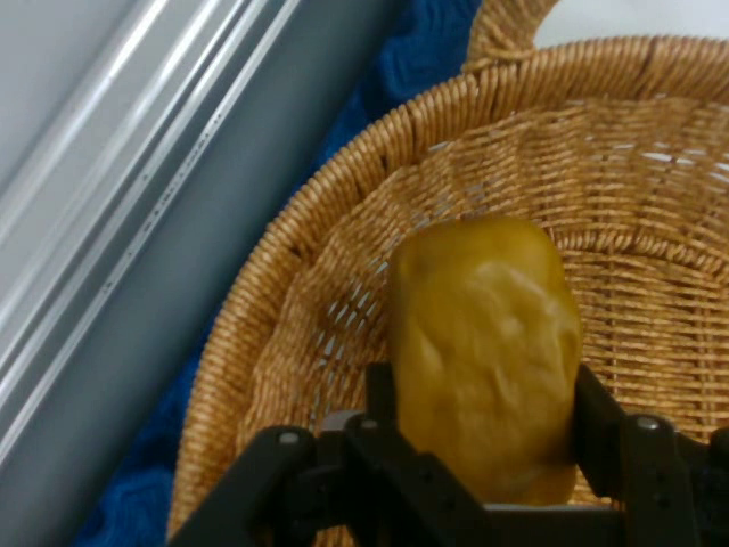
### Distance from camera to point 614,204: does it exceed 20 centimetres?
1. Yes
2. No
1

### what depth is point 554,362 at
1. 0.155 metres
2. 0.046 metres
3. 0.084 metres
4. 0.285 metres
1

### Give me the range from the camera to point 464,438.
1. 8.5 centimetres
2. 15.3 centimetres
2

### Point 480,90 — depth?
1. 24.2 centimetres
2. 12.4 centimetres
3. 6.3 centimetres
1

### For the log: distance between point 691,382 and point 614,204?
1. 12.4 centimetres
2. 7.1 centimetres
2

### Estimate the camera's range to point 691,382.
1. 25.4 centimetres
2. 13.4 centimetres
1

